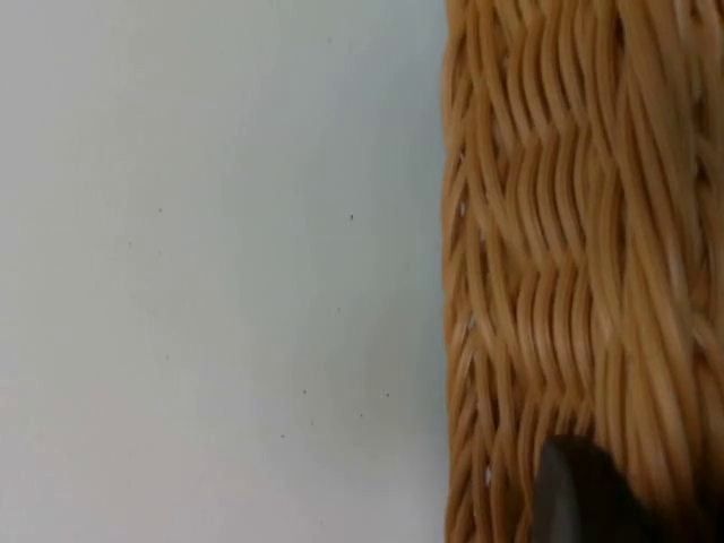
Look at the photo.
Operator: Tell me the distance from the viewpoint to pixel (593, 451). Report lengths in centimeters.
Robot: Approx. 10.8 centimeters
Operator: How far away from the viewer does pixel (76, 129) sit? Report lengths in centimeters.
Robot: Approx. 19.6 centimeters
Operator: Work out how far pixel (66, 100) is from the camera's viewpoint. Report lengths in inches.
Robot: Approx. 7.7 inches
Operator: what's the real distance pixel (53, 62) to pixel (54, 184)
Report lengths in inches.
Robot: Approx. 1.3 inches
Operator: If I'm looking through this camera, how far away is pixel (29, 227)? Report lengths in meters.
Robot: Approx. 0.189 meters
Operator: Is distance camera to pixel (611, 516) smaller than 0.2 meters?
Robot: Yes
